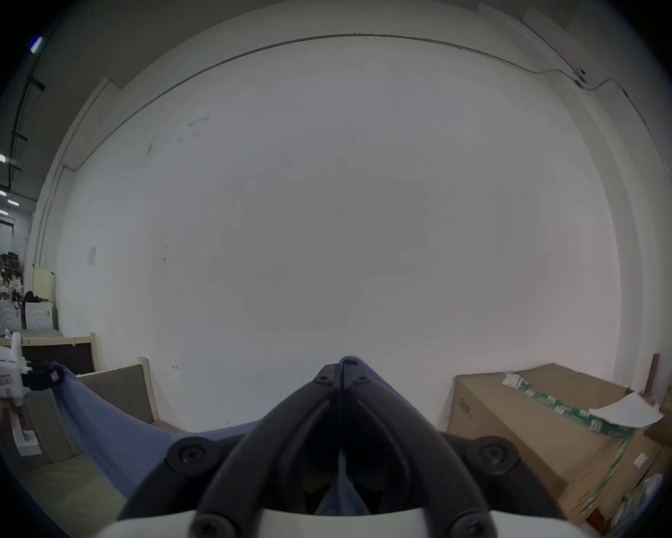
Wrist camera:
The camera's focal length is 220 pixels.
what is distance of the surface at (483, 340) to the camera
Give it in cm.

It's 66.1cm away.

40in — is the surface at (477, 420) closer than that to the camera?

yes

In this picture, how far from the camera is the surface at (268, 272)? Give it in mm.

Roughly 806mm.

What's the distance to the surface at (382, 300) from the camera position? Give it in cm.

It's 73.6cm away.

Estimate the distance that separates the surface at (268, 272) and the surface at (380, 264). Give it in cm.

Roughly 42.5cm in a straight line.

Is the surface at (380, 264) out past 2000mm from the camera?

no

